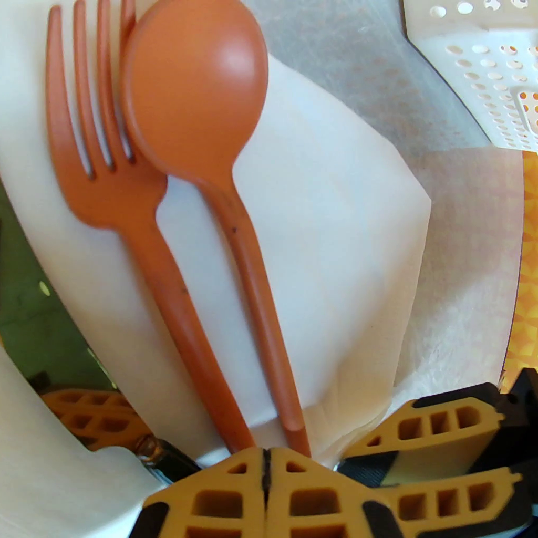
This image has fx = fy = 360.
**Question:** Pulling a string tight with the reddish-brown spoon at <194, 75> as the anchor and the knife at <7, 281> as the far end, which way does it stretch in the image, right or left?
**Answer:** left

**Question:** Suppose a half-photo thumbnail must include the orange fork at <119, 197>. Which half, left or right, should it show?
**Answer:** left

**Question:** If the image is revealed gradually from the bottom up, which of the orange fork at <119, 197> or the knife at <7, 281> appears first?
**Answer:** the knife

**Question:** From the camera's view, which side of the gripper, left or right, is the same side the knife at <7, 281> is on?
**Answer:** left

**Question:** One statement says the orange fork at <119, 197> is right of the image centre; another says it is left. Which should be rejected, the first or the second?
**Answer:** the first

